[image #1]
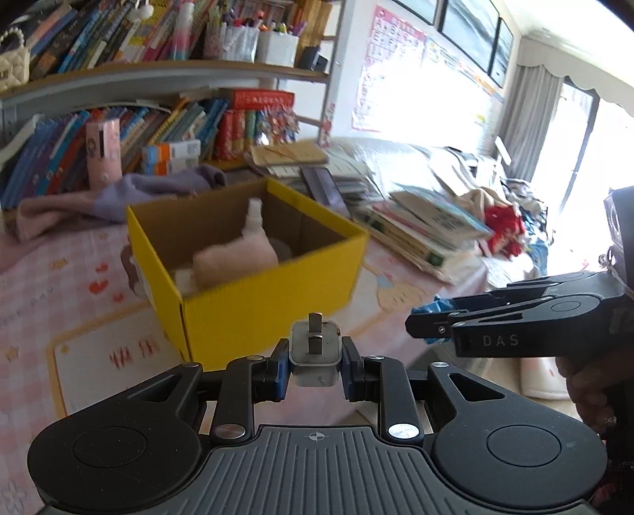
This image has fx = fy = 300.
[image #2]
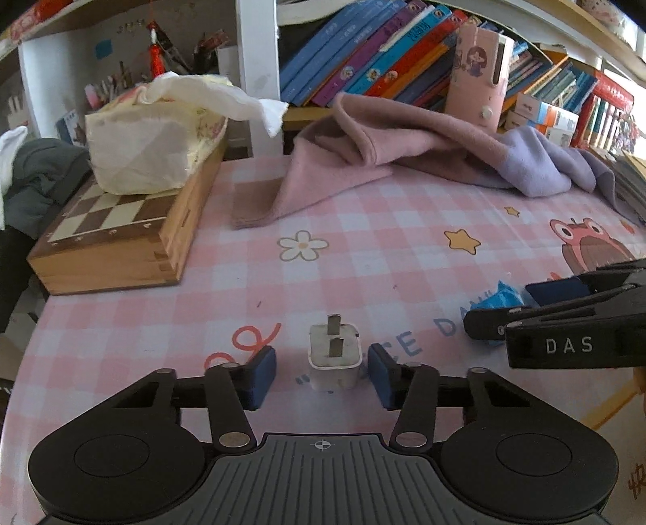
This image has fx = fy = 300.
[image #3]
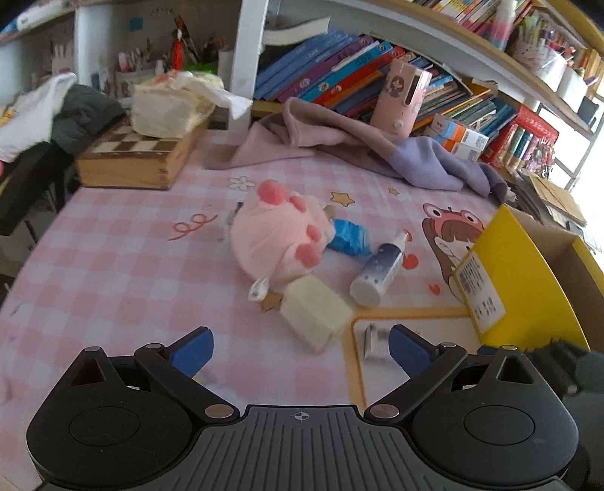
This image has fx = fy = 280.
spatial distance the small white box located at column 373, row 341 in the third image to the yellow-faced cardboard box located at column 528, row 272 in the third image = 0.17 meters.
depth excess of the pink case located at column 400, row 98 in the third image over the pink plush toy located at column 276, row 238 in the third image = 0.22 meters.
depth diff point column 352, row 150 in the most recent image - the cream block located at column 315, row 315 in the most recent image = 0.25 meters.
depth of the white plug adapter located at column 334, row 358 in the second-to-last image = 0.13 meters.
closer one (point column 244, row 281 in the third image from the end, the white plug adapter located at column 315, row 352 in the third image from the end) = The white plug adapter located at column 315, row 352 in the third image from the end.
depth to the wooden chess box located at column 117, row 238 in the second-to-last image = 0.17 meters.
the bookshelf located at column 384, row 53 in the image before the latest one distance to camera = 0.34 meters.
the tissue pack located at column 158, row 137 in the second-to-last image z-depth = 0.17 meters.
